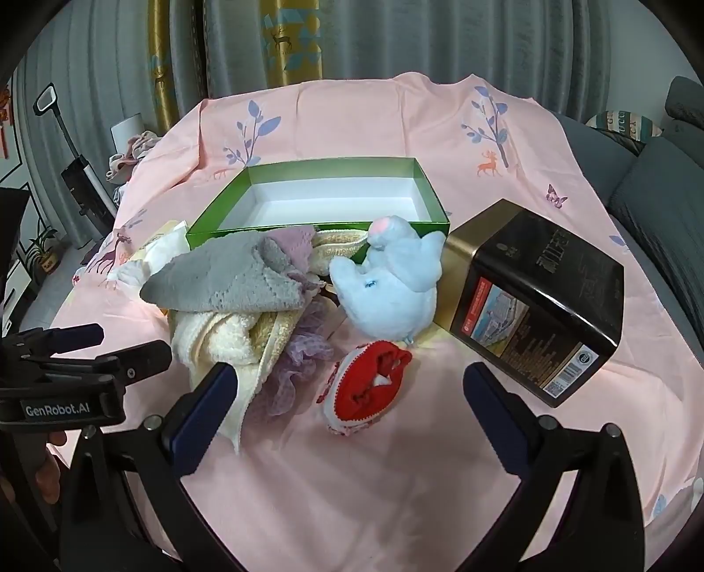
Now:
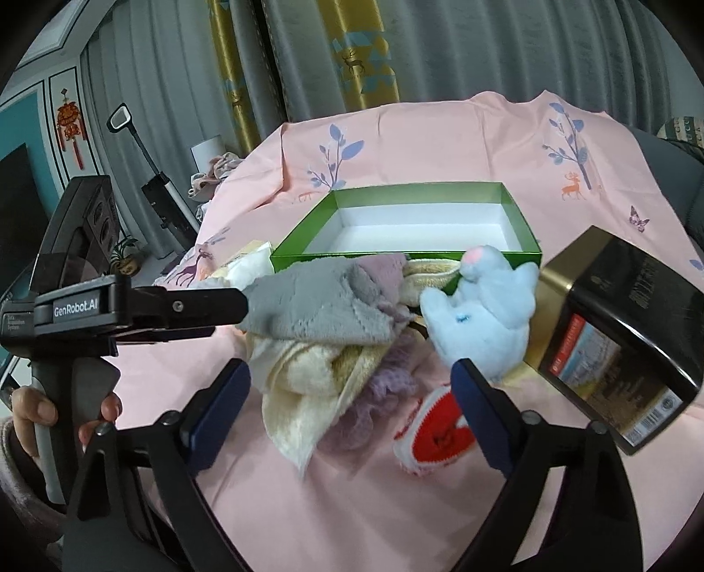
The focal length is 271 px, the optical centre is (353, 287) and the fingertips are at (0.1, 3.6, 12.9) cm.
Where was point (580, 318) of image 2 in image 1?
[486, 281]
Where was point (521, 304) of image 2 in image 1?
[427, 269]
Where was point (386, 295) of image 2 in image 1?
[296, 265]
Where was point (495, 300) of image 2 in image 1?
[401, 266]
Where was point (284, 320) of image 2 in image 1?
[201, 295]
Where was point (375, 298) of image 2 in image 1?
[285, 267]
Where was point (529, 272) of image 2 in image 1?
[435, 240]
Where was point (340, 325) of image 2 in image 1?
[253, 293]
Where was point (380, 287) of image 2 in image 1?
[290, 257]
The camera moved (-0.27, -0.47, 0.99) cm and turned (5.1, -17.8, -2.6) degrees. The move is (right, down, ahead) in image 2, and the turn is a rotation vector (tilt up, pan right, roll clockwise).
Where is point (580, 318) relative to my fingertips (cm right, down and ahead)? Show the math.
In image 1: (486, 281)
Lens distortion: too large to triangulate
Depth ≈ 12.2 cm
Right of the camera ≈ 14.0 cm
Down from the camera ≈ 1.9 cm
From the fingertips = (right, down, depth) - fingertips = (14.0, 1.9, 12.2) - (0.1, 3.6, 12.9) = (13.9, -1.7, -0.7) cm
Between the fingers? no
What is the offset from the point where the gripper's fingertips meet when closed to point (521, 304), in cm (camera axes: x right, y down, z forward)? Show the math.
In image 1: (427, 269)
Lens distortion: too large to triangulate
Depth ≈ 15.2 cm
Right of the camera ≈ 10.9 cm
Down from the camera ≈ 1.1 cm
From the fingertips = (right, down, depth) - fingertips = (10.9, 1.1, 15.2) - (0.1, 3.6, 12.9) = (10.8, -2.5, 2.3) cm
Between the fingers? no
